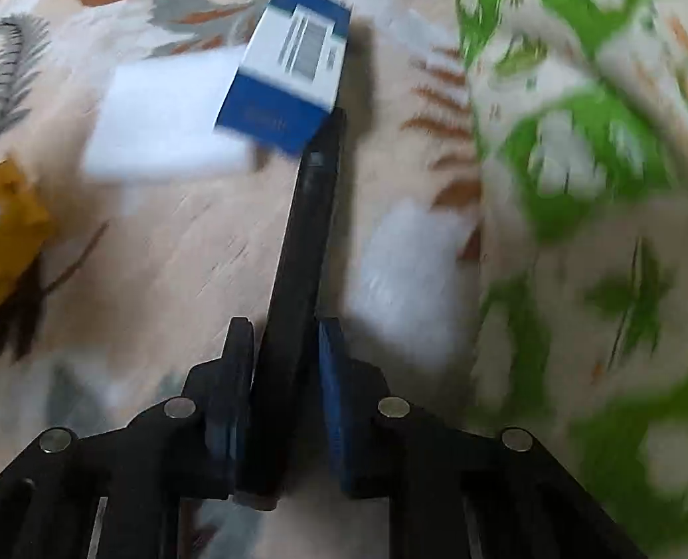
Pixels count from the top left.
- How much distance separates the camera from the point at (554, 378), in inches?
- 3.1 in
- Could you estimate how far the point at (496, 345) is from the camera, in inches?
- 3.9 in
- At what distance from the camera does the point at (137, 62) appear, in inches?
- 6.6 in
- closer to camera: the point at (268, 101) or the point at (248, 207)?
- The point at (268, 101)
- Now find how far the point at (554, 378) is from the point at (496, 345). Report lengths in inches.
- 0.9 in
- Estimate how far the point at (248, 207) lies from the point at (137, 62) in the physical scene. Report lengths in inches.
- 4.3 in
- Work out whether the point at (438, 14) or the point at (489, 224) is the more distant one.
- The point at (438, 14)
